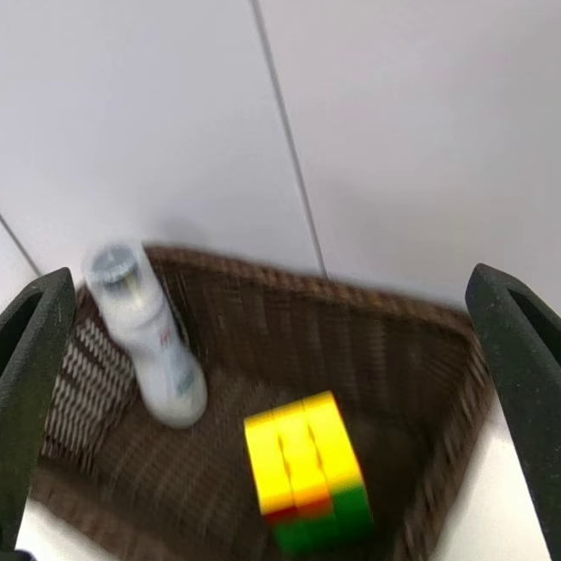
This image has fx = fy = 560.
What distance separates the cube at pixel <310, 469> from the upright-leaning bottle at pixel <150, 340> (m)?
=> It's about 0.132 meters.
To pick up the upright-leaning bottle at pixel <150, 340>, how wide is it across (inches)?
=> 1.7 inches, roughly.
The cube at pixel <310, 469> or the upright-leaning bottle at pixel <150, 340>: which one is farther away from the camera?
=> The upright-leaning bottle, I'd say.
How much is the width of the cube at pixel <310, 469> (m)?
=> That'd be about 0.055 meters.
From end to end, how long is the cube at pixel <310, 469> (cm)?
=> close to 8.6 centimeters
